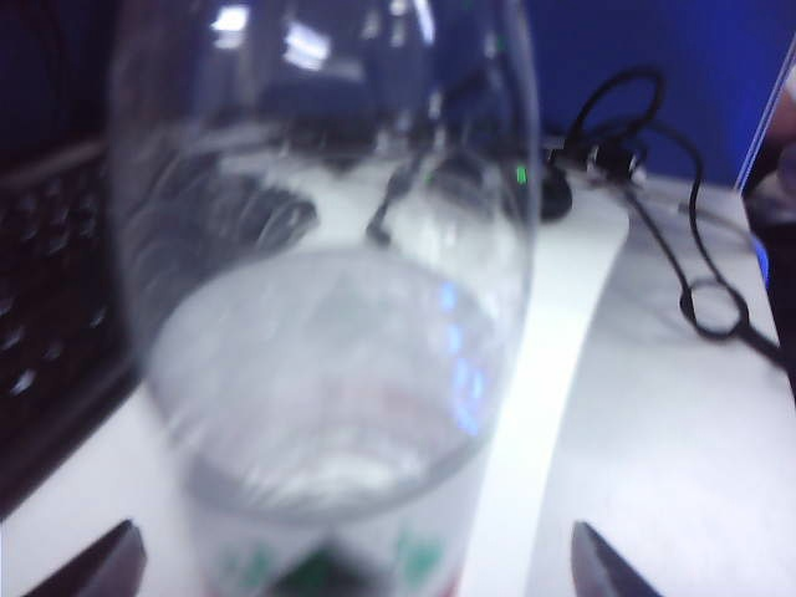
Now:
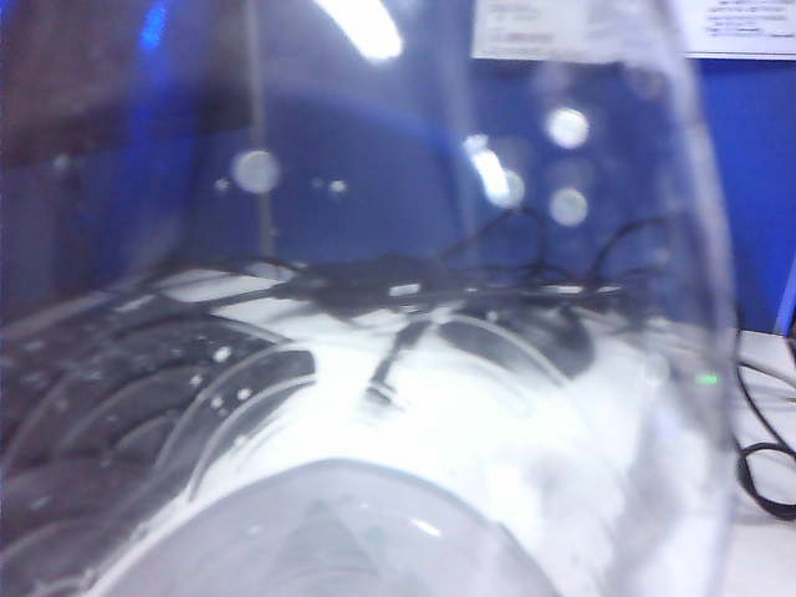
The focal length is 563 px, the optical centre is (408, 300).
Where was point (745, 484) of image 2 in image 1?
[687, 314]
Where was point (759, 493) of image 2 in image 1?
[697, 321]
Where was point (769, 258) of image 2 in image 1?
[738, 115]
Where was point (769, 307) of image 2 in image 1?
[731, 159]
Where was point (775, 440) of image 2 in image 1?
[718, 280]
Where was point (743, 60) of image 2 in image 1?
out of view
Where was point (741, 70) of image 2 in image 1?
out of view
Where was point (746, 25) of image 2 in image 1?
out of view
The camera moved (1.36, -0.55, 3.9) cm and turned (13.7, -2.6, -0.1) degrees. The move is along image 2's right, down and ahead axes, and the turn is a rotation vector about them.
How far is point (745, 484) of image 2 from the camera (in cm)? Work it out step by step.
Match in image 1: (687, 314)
Lens distortion: small
Corrected for the turn = (687, 314) rotated by (-13.7, 2.6, 0.1) degrees = (730, 455)
Parallax in y = 455 - 484 = -29 px
Pixels from centre = 455 - 300 = 155 px
Depth = (focal length · move down - pixels from centre · move ahead) / parallax = (563 · (-0.55) - 155 · 3.9) / (-29) = (-309.65 - 604.5) / (-29) = -914.15 / (-29) = 31.5 cm
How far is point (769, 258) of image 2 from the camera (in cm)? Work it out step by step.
Match in image 1: (738, 115)
Lens distortion: small
Corrected for the turn = (738, 115) rotated by (-13.7, 2.6, 0.1) degrees = (757, 253)
Parallax in x = 757 - 769 = -12 px
Pixels from centre = 757 - 408 = 349 px
Depth = (focal length · move right - pixels from centre · move ahead) / parallax = (563 · 1.36 - 349 · 3.9) / (-12) = (765.68 - 1361.1) / (-12) = -595.42 / (-12) = 49.6 cm
